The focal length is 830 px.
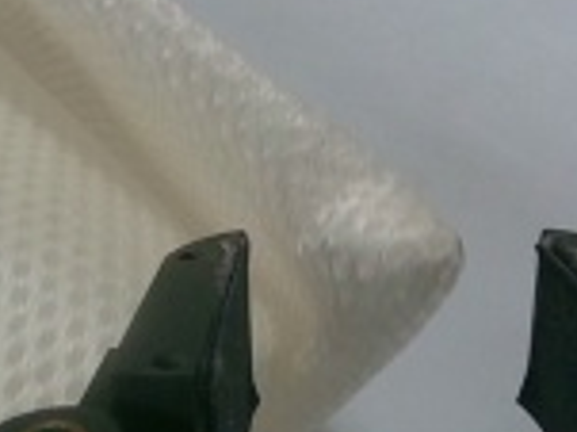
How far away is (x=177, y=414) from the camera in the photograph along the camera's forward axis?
7.3 centimetres

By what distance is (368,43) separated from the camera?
24.4cm

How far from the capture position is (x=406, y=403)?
0.571 feet

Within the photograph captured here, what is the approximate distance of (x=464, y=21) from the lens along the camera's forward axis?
0.784 feet

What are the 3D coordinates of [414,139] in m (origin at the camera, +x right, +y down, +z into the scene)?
(0.033, -0.020, 0.218)

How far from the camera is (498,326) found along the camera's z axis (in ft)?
0.587

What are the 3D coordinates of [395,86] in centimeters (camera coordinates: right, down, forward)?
(3.0, -3.6, 23.1)

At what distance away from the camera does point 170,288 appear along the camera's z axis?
9.4cm

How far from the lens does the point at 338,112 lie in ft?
0.757

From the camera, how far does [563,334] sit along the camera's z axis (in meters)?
0.094

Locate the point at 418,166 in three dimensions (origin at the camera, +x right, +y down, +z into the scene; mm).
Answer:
(34, -12, 212)

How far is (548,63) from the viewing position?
0.723ft
